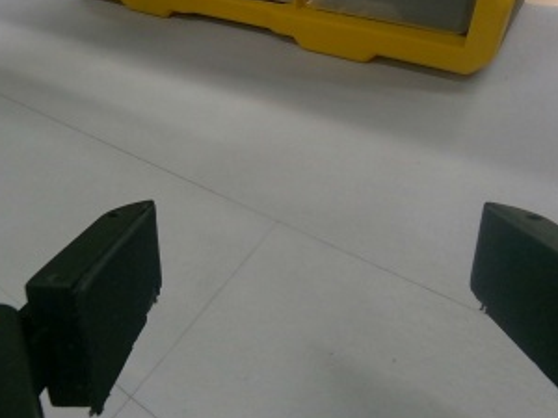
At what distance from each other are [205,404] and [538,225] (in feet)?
0.379

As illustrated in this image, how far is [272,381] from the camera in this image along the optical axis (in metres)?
0.142

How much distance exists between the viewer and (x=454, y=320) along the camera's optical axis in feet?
0.498

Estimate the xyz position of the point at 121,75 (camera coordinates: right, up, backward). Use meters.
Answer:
(-0.115, 0.098, -0.293)

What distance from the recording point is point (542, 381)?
0.443 ft

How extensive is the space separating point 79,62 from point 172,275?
22.6 cm

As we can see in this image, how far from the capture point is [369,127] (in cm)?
23.2

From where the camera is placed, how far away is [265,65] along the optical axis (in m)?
0.286

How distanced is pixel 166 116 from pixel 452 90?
0.180 metres

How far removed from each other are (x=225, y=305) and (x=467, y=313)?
9.3 cm

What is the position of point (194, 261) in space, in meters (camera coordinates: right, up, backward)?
(-0.037, -0.023, -0.179)

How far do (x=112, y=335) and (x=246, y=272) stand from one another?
3.83 inches

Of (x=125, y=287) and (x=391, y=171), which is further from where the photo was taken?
(x=391, y=171)

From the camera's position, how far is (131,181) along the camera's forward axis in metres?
0.216

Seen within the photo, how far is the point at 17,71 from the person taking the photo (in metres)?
0.308

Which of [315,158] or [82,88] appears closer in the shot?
[315,158]

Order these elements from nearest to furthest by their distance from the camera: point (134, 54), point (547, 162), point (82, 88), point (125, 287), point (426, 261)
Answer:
point (125, 287)
point (426, 261)
point (547, 162)
point (82, 88)
point (134, 54)

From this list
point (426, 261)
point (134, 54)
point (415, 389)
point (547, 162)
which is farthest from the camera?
point (134, 54)

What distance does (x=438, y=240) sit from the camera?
0.578 feet

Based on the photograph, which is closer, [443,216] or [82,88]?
[443,216]

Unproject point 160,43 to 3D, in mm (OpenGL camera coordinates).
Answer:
(-95, 133, -321)

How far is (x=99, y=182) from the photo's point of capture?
21.7cm

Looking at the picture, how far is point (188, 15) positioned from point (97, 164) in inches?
7.67
